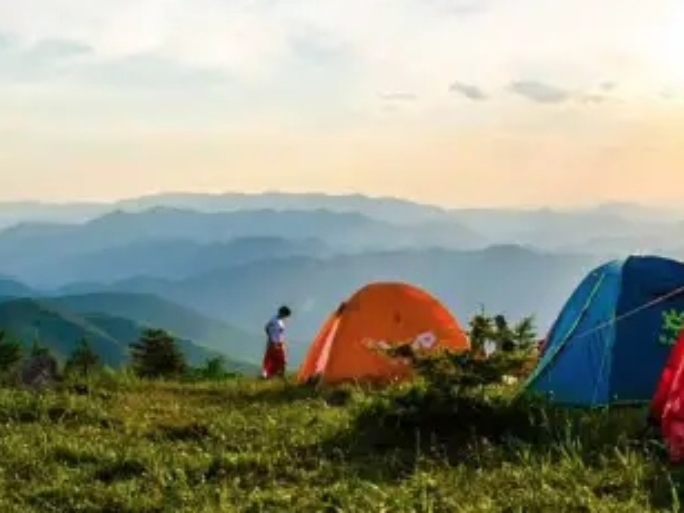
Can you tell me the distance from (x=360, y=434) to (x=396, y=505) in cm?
320

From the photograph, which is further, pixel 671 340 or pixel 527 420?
pixel 671 340

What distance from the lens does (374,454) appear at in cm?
1059

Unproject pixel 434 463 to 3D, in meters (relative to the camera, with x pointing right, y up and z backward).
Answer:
(0.89, -1.98, -9.99)

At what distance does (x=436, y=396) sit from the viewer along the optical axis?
1166 cm

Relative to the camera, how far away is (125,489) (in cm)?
895

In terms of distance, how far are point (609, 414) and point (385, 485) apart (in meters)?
4.73

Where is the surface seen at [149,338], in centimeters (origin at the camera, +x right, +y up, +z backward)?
(-411, -178, -2311)

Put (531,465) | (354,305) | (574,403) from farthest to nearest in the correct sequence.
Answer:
1. (354,305)
2. (574,403)
3. (531,465)

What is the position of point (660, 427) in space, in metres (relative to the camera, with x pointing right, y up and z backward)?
(3.53, -1.90, -11.30)

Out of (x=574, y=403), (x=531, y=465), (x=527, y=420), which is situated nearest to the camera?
(x=531, y=465)

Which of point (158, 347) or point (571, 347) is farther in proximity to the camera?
point (158, 347)

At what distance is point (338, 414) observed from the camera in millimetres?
12921

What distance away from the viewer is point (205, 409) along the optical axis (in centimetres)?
1475

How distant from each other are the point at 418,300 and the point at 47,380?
7801mm

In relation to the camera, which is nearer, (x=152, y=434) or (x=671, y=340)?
(x=152, y=434)

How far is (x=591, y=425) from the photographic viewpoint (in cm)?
1168

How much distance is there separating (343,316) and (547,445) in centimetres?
1043

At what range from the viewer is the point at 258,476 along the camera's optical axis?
9615 mm

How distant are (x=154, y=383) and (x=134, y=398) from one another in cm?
358

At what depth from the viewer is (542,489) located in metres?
8.57

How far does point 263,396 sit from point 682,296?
7.23 meters

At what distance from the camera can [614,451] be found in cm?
1029
